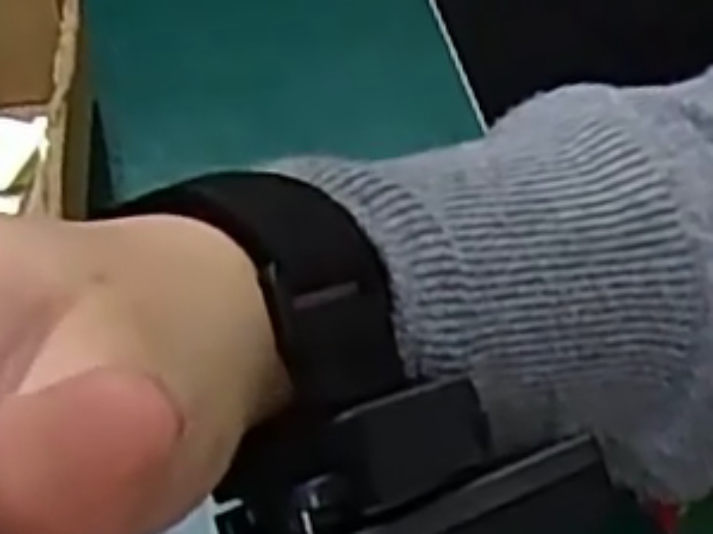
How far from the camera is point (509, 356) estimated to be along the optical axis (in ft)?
0.836

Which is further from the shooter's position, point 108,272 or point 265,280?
point 265,280

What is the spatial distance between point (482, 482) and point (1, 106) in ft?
0.871

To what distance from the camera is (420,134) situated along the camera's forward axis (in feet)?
3.033

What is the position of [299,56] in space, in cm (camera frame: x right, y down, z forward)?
(-3.7, -13.8, 89.1)

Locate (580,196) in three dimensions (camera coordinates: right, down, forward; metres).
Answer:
(0.044, -0.014, 0.271)

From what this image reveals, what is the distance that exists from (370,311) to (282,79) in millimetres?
673

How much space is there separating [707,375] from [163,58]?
0.627 m

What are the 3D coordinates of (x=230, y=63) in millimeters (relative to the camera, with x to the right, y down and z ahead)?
(-81, -131, 871)

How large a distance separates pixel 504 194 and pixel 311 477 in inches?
3.11

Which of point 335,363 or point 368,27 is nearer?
point 335,363

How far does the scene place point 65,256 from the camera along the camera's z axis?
180 mm

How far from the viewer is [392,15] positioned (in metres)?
0.894

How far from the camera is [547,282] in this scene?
261mm

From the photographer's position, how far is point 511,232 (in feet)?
0.846

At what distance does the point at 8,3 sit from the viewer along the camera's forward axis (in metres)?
0.412

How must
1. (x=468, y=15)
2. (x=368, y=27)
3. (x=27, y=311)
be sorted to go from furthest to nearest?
(x=368, y=27) → (x=468, y=15) → (x=27, y=311)

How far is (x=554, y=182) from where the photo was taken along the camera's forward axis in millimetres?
272

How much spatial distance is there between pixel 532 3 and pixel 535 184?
560mm

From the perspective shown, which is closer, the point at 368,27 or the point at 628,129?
the point at 628,129

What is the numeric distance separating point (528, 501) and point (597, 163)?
8.1cm

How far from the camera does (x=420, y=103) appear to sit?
919mm

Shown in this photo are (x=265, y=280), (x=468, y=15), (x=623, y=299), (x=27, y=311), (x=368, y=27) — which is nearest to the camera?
(x=27, y=311)
